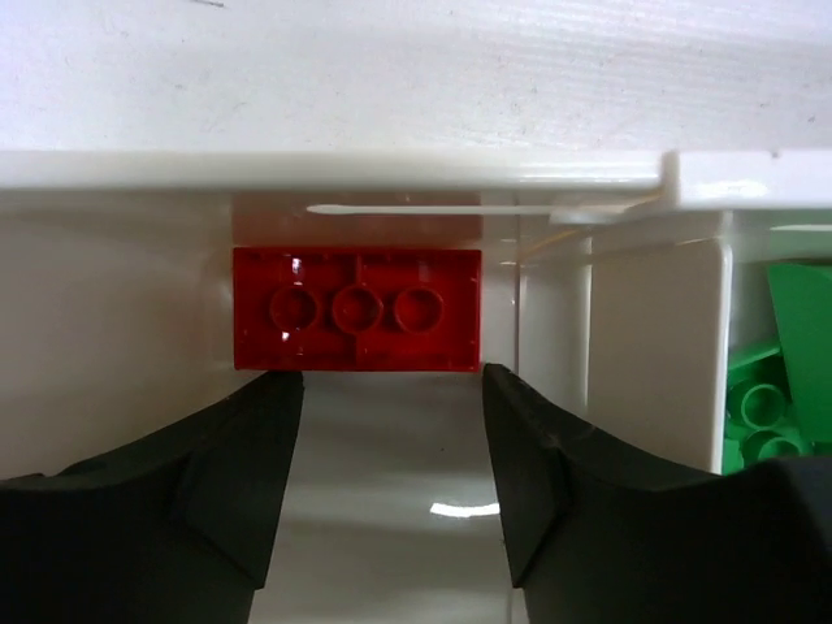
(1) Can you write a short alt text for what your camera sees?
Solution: Two dark gripper fingers reach toward a toy brick lying in a pale bin, with green pieces in the next compartment.
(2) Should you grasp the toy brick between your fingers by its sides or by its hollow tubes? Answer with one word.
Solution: Sides
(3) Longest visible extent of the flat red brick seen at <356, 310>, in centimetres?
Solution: 5.7 centimeters
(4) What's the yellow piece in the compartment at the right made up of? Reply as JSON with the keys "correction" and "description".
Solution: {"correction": "The pieces at the right are green, not yellow", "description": "several plastic toy brick pieces, some with round tubes"}
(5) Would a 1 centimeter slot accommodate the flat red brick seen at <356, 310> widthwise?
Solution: no
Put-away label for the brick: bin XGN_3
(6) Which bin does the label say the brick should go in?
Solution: Bin XGN_3
